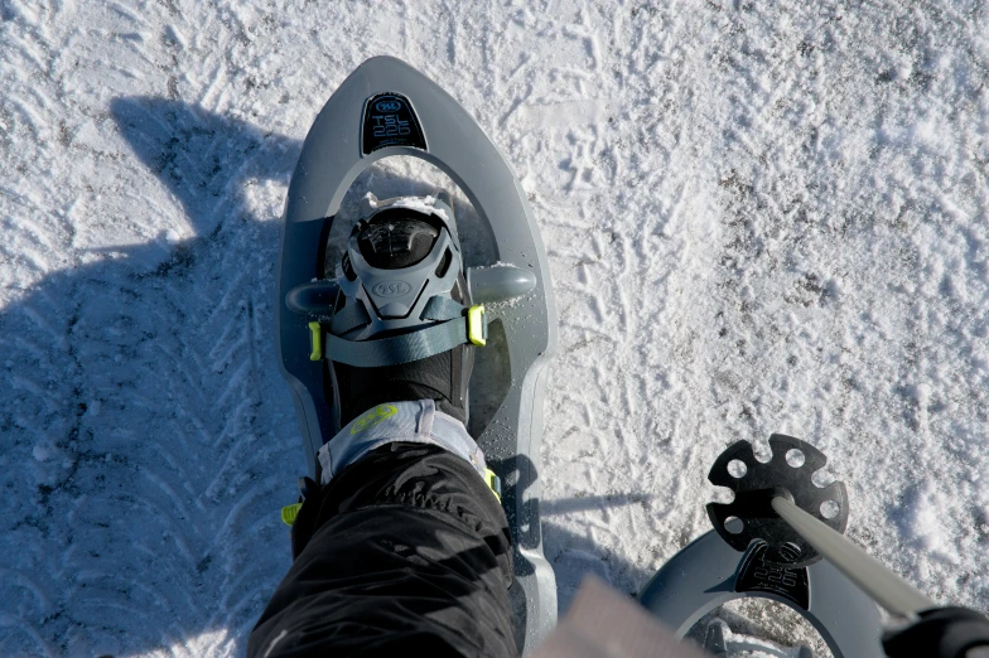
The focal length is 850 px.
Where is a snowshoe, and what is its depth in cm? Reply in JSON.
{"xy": [421, 289], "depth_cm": 62.8}
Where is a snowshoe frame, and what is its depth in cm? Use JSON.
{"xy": [512, 233], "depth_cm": 67.1}
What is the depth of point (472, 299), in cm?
65.3
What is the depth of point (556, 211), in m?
0.70
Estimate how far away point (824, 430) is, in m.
0.68
